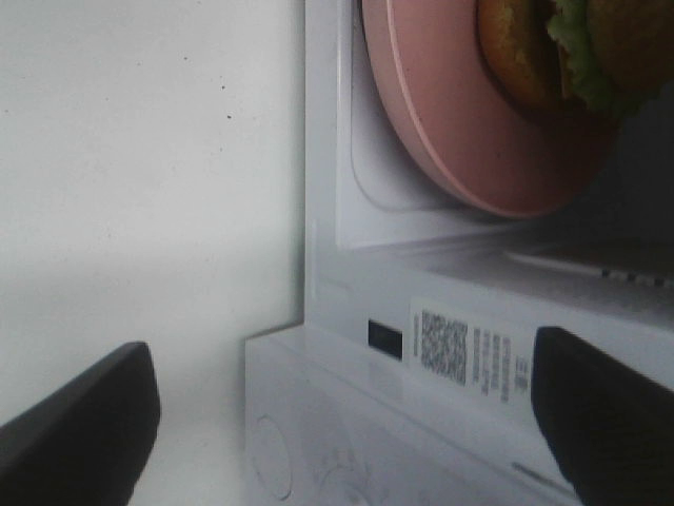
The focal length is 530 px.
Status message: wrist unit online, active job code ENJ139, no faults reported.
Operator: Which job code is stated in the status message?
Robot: Job code ENJ139
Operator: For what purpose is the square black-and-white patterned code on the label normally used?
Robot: It is normally scanned with a camera or reader to retrieve encoded information.
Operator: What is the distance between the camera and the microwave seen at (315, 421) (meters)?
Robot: 0.190 metres
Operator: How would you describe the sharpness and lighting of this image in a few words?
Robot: Slightly soft, with dim, uneven lighting
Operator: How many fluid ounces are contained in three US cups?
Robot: Three US cups contain 24 US fluid ounces.
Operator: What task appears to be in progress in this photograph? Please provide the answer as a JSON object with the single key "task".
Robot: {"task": "placing a burger on a pink dish into a microwave or removing it"}
